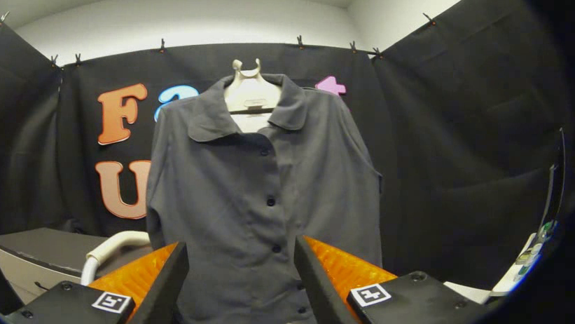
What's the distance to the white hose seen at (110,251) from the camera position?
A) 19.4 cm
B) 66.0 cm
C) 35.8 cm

C

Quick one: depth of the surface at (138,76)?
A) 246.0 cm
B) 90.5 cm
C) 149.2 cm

B

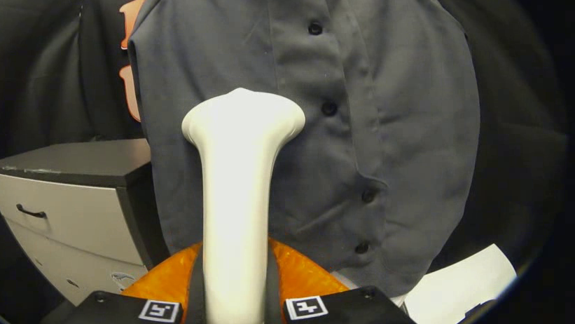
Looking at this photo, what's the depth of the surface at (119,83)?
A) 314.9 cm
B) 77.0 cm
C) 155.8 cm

B

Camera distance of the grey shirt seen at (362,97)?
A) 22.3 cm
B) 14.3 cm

A

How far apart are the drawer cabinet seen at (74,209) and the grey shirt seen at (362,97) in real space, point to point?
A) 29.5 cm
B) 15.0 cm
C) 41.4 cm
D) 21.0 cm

C

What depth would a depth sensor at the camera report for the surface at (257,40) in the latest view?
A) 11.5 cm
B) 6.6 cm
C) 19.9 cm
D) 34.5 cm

C

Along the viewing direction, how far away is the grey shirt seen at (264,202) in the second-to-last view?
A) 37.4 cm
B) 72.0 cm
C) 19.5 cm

A

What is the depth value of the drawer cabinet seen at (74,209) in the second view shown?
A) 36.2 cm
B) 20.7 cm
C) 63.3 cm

B

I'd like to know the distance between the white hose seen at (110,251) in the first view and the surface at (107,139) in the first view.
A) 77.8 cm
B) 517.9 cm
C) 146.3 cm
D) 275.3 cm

A

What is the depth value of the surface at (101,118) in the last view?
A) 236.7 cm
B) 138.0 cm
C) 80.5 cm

C

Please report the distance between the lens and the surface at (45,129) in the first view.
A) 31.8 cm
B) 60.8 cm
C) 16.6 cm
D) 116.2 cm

B

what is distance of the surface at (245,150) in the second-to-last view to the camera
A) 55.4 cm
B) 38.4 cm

B

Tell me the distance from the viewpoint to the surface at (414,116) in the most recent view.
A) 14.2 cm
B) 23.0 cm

B

